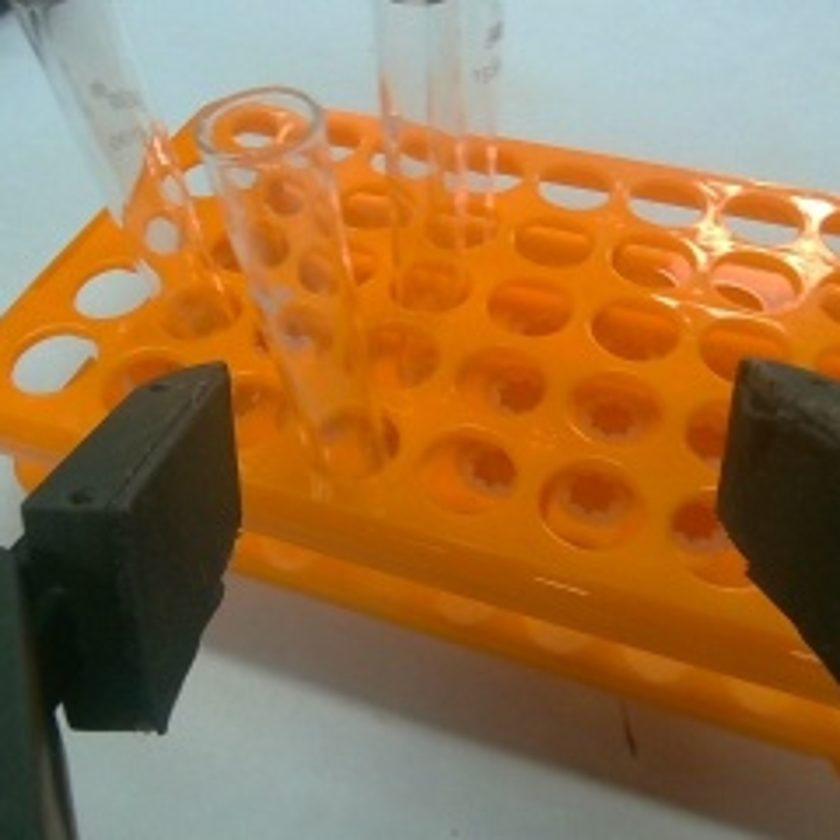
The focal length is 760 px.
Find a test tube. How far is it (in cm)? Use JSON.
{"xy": [75, 68], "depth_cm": 12.7}
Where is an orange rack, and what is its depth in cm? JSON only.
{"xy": [526, 540], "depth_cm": 12.9}
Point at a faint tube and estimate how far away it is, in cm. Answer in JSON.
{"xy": [299, 267], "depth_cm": 10.1}
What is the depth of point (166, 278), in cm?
16.2
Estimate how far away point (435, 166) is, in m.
0.142
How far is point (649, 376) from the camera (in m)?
0.150
